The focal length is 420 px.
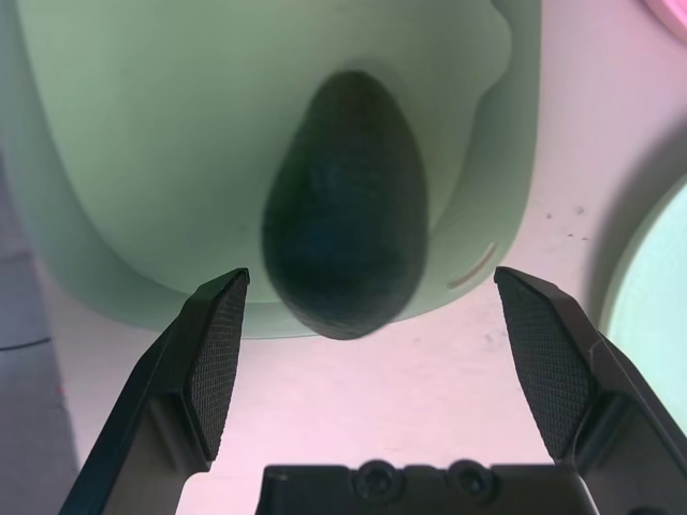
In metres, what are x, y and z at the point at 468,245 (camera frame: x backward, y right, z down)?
(-0.171, 0.053, -0.005)

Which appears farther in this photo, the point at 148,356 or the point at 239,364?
the point at 239,364

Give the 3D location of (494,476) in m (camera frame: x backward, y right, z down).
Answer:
(-0.062, 0.023, 0.032)

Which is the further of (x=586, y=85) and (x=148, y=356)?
(x=586, y=85)

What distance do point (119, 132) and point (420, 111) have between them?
11.4 cm

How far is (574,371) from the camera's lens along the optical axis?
84 mm

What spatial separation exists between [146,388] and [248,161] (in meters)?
0.105

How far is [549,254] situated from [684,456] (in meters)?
0.116

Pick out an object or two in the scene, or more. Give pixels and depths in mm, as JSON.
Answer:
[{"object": "mat", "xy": [192, 129], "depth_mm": 160}]

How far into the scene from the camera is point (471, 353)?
7.18 inches

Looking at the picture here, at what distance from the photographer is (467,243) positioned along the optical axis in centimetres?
17.1

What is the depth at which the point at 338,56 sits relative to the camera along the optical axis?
0.157 meters

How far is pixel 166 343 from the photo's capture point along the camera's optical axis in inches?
3.50

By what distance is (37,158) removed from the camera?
15.8 centimetres

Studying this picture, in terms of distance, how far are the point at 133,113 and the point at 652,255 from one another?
210mm

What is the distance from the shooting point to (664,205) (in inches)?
6.26

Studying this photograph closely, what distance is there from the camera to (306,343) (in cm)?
18.0
